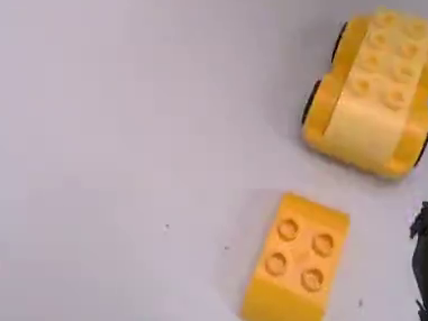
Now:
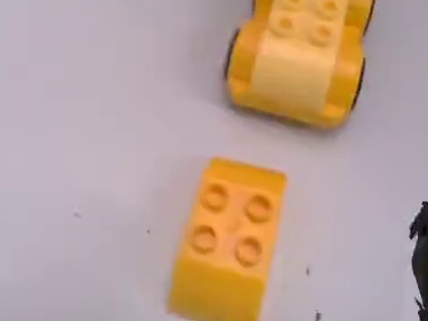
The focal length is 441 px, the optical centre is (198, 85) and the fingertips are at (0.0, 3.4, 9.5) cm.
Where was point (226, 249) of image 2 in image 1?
[293, 275]
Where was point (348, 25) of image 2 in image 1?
[420, 88]
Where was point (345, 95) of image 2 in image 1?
[410, 153]
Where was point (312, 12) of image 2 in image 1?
[388, 76]
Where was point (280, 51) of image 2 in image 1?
[355, 108]
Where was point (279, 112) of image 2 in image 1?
[349, 161]
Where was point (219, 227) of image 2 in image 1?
[289, 255]
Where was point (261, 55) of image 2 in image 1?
[337, 110]
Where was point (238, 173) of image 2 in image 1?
[309, 210]
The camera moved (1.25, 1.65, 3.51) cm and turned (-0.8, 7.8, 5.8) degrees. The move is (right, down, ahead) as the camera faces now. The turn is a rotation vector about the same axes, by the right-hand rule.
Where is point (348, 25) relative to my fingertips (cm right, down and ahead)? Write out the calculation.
Same point in image 1: (420, 88)
Lens distortion: small
Without the rotation = (420, 88) rotated by (0.8, -7.8, -5.8) degrees = (348, 64)
Shift in y = 64 - 25 = 39 px
Pixels from centre = 64 - 85 = -21 px
Depth = (focal length * move down - pixels from centre * move ahead) / shift = (441 * 1.65 - (-21) * 3.51) / 39 = (727.65 - (-73.71)) / 39 = 801.36 / 39 = 20.5 cm
Right of the camera = (x - centre x) * depth / focal length = (348 - 198) * 20.5 / 441 = 7.0 cm
Down from the camera = (y - centre y) * depth / focal length = (25 - 85) * 20.5 / 441 = -2.8 cm
Offset = (right, down, depth) - fingertips = (7.0, -2.8, 20.5) - (0.0, 3.4, 9.5) = (7.0, -6.2, 11.0) cm
Between the fingers? no
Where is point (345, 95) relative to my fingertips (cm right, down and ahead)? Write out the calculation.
Same point in image 1: (410, 153)
Lens distortion: small
Without the rotation = (410, 153) rotated by (0.8, -7.8, -5.8) degrees = (345, 126)
Shift in y = 126 - 95 = 31 px
Pixels from centre = 126 - 85 = 41 px
Depth = (focal length * move down - pixels from centre * move ahead) / shift = (441 * 1.65 - 41 * 3.51) / 31 = (727.65 - 143.91) / 31 = 583.74 / 31 = 18.8 cm
Right of the camera = (x - centre x) * depth / focal length = (345 - 198) * 18.8 / 441 = 6.3 cm
Down from the camera = (y - centre y) * depth / focal length = (95 - 85) * 18.8 / 441 = 0.4 cm
Offset = (right, down, depth) - fingertips = (6.3, 0.4, 18.8) - (0.0, 3.4, 9.5) = (6.3, -3.0, 9.3) cm
Between the fingers? no
